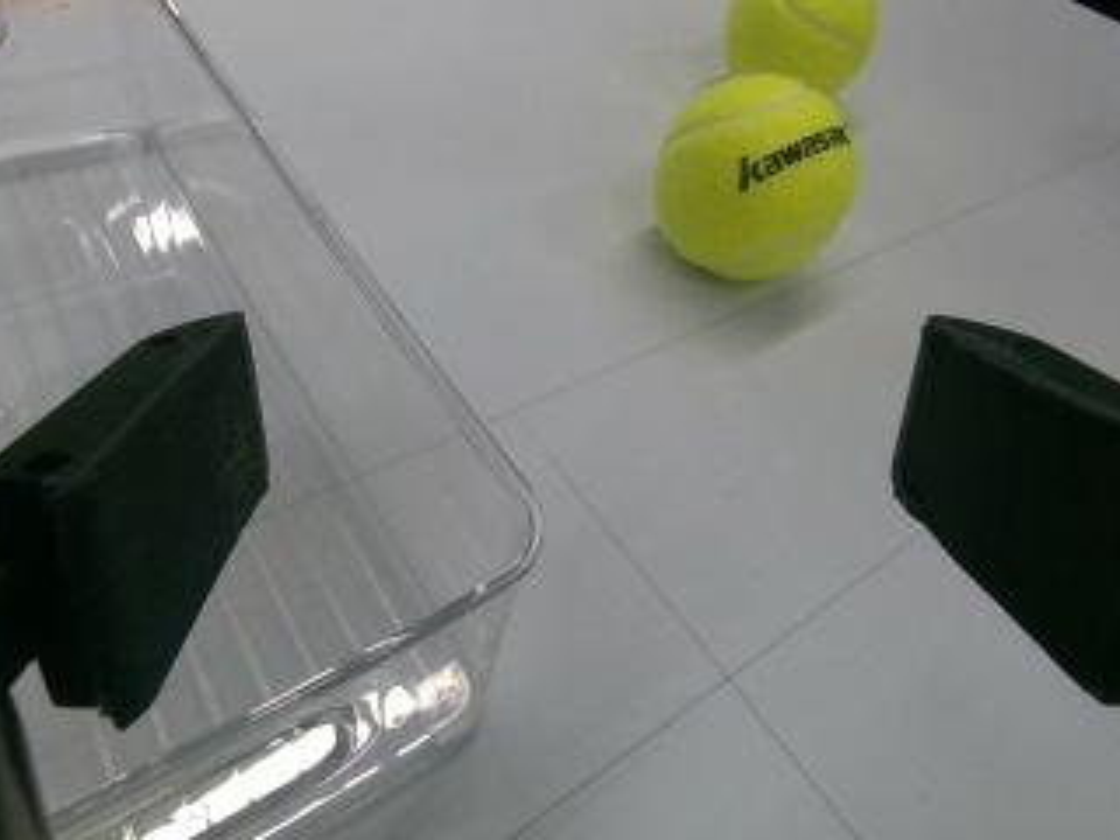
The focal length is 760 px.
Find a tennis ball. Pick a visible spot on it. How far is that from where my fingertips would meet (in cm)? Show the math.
Where the fingertips would meet: at (565, 387), depth ≈ 10.8 cm
Tennis ball: at (757, 166), depth ≈ 22.8 cm
Forward = object depth - fingertip depth = 22.8 - 10.8 = 12.0 cm
Right of the fingertips ≈ 6.3 cm
Down from the fingertips ≈ -7.2 cm
Total distance = sqrt(forward^2 + right^2 + down^2) = sqrt(12.0^2 + 6.3^2 + (-7.2)^2) = 15.3 cm
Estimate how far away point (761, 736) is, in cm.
17.1
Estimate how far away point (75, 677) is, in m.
0.07
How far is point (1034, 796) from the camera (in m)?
0.17
